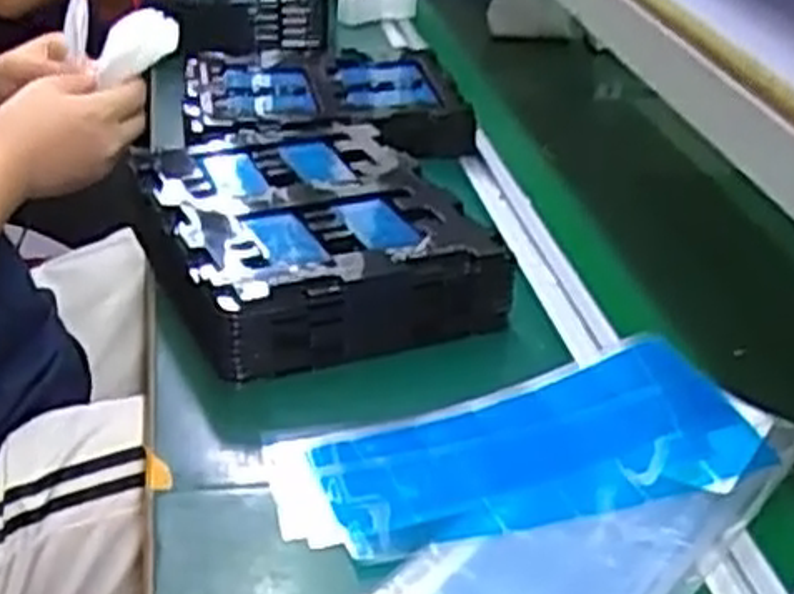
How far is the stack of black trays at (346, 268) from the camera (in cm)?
83.6
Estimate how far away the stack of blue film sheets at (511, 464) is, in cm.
65.9
